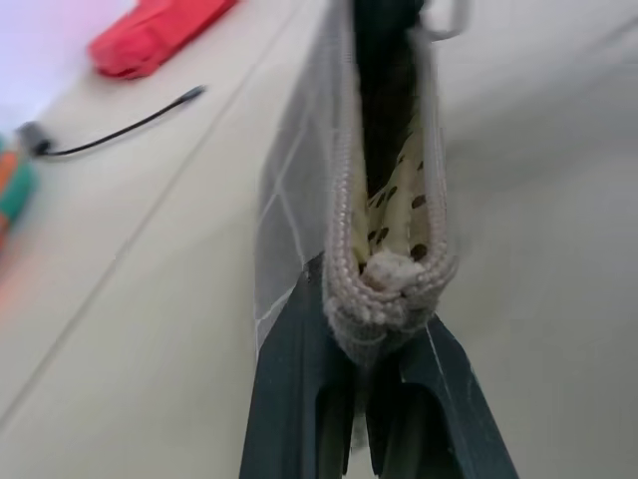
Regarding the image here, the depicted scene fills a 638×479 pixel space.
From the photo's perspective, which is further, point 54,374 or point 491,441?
point 54,374

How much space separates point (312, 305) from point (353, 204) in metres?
0.020

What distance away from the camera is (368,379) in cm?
6.7

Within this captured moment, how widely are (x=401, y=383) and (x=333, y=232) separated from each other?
27 millimetres

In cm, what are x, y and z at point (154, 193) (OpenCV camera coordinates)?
(-12.9, -3.8, 30.6)

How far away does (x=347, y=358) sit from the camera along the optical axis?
0.064 m

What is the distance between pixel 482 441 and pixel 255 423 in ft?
0.107

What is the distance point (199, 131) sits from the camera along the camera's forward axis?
0.341 metres

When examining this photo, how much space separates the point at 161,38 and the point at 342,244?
1.700ft

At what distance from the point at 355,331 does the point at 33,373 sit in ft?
0.828

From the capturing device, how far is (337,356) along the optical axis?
0.062m

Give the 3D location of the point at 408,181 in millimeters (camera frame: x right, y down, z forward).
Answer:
(17, -11, 75)

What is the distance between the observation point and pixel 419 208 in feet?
0.227

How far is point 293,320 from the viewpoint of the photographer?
0.066 m

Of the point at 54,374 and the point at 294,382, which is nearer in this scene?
the point at 294,382

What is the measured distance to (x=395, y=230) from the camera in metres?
0.069

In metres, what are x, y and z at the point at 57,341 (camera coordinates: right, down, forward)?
(-0.162, 0.063, 0.240)

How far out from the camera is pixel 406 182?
0.245 feet

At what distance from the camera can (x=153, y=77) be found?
0.485 metres

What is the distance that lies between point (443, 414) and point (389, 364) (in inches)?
0.43
